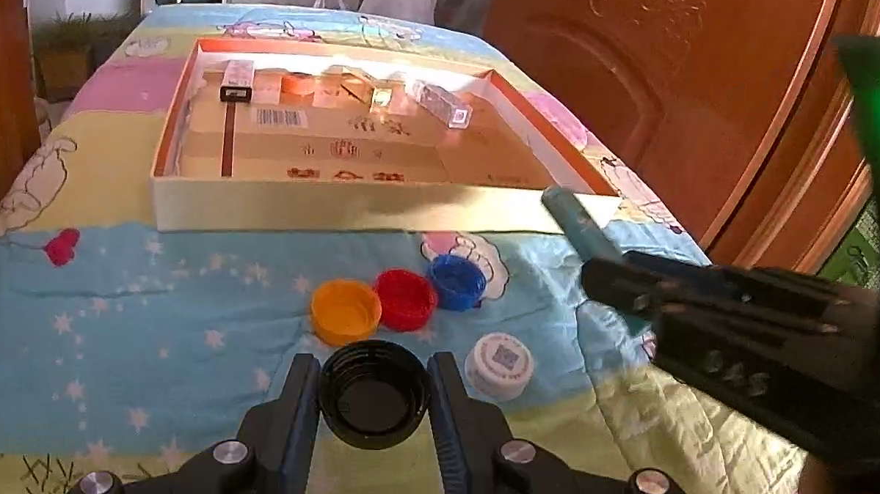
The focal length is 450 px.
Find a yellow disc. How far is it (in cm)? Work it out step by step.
Pixel: (345, 308)
Endpoints: (311, 320), (379, 300)
Size in the image = sqrt((379 - 311)^2 + (320 - 300)^2) = 71 px
Real size: about 3.2 cm
Depth = focal length * real size / size in the image = 450 * 3.2 / 71 = 20.3 cm
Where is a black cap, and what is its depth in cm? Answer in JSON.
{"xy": [373, 387], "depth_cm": 12.3}
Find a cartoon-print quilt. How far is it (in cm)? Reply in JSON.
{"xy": [100, 341], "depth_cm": 16.0}
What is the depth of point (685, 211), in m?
0.59
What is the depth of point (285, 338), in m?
0.19
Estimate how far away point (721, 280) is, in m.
0.14
